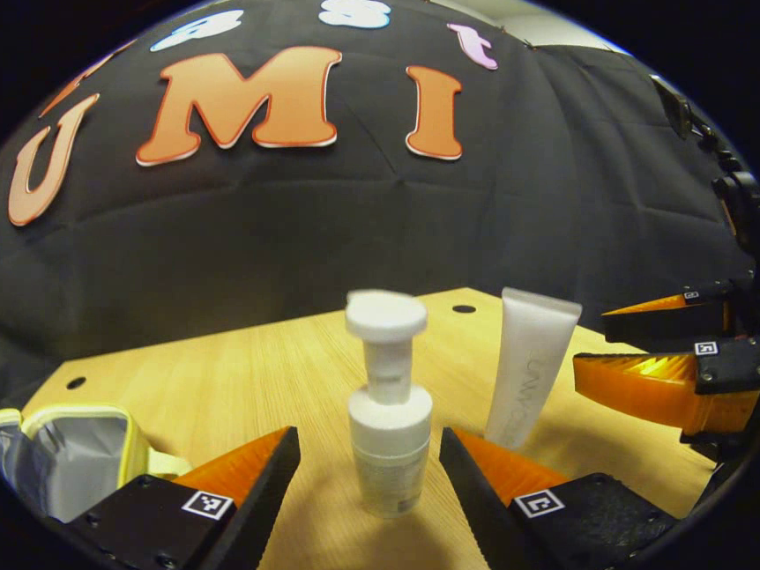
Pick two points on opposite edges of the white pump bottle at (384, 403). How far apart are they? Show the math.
True size: about 4.0 cm
Opposite edges: (348, 404), (432, 402)
Apparent size = sqrt((432 - 348)^2 + (404 - 402)^2) = 84 px
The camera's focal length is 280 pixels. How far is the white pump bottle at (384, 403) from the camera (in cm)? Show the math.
Depth = focal length * true size / apparent size = 280 * 4.0 / 84 = 13.3 cm
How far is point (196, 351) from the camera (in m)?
0.486
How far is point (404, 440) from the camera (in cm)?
12.1
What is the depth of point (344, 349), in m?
0.481
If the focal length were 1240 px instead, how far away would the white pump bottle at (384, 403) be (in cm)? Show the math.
Depth = focal length * true size / apparent size = 1240 * 4.0 / 84 = 59.0 cm
